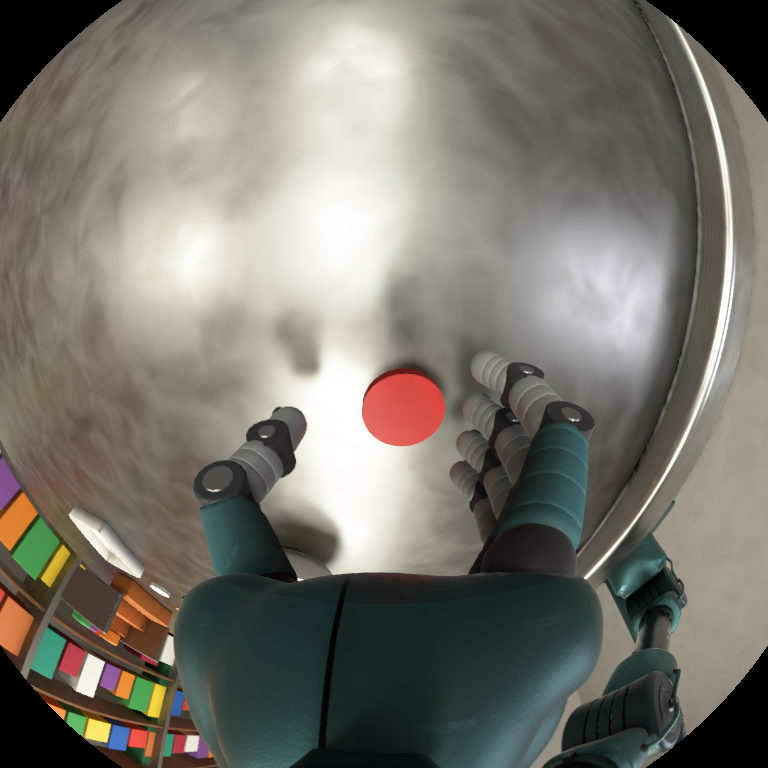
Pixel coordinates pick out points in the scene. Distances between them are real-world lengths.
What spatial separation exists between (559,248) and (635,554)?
67.1 cm

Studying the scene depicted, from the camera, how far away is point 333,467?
200 mm

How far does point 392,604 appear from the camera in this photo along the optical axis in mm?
27

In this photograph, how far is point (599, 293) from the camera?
149 millimetres

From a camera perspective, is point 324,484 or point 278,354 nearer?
point 278,354

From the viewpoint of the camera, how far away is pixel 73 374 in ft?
0.52

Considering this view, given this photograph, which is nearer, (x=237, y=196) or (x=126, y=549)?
(x=237, y=196)

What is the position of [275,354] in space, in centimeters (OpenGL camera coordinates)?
(-6.7, 1.8, -16.3)

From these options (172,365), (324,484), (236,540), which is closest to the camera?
(236,540)

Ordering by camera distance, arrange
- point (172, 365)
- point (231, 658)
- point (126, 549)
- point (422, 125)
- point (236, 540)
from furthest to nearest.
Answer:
point (126, 549) > point (172, 365) > point (422, 125) > point (236, 540) > point (231, 658)

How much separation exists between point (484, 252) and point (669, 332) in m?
0.21

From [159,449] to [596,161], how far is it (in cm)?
42.0

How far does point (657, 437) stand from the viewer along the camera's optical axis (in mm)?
190

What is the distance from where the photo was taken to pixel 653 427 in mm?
204

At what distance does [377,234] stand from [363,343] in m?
0.06

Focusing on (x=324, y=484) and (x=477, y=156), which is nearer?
(x=477, y=156)

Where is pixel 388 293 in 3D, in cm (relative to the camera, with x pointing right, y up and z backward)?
(0.2, 5.0, -15.0)

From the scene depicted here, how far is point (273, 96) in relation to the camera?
0.09 meters

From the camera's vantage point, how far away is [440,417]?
0.17 metres

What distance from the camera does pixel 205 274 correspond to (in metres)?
0.14

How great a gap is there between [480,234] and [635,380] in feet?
0.63

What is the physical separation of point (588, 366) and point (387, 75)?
240 millimetres

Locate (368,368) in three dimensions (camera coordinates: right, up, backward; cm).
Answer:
(-0.9, 0.9, -16.9)
